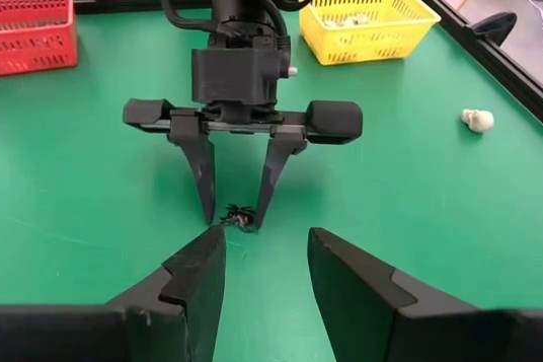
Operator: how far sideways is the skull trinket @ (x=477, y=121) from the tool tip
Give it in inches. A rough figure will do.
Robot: right 10 inches
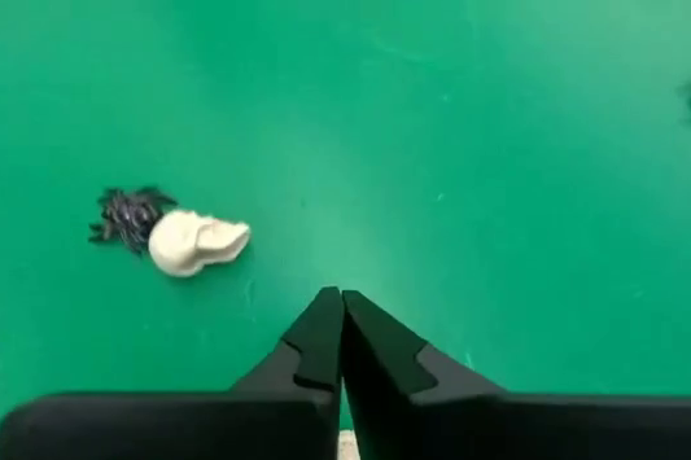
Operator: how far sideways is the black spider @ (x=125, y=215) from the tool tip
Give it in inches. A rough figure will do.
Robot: left 3 inches
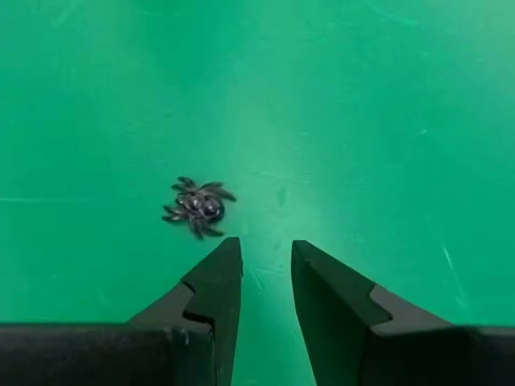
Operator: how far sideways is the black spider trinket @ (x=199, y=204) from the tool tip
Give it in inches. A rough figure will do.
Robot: left 1 inch
